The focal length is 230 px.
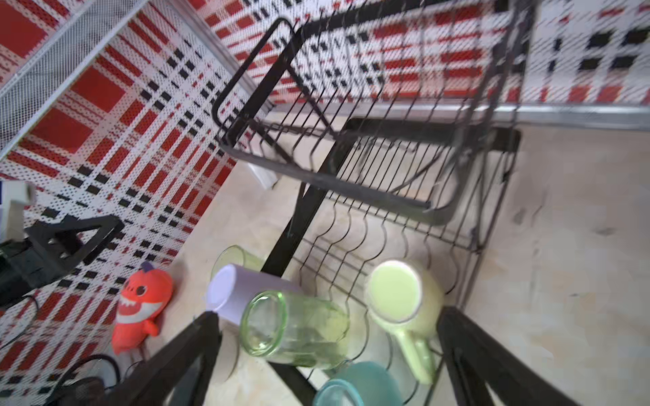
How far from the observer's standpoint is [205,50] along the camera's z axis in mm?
678

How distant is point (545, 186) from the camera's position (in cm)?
30.6

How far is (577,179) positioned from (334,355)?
0.380 m

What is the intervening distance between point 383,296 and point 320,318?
95 millimetres

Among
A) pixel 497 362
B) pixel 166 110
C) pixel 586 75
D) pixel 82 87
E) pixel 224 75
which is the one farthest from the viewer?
pixel 224 75

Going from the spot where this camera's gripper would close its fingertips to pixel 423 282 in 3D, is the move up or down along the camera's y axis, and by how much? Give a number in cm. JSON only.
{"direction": "down", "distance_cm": 2.4}

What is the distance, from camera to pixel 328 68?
1.888 ft

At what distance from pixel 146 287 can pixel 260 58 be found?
2.092 ft

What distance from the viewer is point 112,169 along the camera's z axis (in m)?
0.587

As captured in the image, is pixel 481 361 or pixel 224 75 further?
pixel 224 75

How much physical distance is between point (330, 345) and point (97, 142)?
697mm

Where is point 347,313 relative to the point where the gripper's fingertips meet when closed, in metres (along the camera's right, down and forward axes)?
(0.029, 0.112, 0.250)

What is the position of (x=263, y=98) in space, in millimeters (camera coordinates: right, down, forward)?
(-89, -127, 309)

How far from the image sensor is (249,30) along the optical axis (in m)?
0.585

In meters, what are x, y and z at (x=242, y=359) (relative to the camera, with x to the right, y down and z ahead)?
(-0.161, 0.278, 0.418)

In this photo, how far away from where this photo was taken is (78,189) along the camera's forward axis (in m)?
0.551

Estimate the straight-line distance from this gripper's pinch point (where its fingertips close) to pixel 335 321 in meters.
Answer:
0.237

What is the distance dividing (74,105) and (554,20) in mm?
902

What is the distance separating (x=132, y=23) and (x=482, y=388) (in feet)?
2.772

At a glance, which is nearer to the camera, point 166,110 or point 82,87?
point 82,87

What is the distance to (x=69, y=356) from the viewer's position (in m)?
0.607

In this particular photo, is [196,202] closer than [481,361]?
No

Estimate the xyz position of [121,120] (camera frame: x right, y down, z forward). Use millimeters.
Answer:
(-529, -186, 578)

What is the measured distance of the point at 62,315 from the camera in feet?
1.896

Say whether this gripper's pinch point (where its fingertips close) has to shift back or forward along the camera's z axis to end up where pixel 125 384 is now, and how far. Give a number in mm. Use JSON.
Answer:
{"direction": "back", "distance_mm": 30}

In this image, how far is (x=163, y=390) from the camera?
7.1 cm

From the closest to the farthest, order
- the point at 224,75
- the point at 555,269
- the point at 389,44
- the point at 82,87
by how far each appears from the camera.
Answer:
the point at 555,269 → the point at 389,44 → the point at 82,87 → the point at 224,75
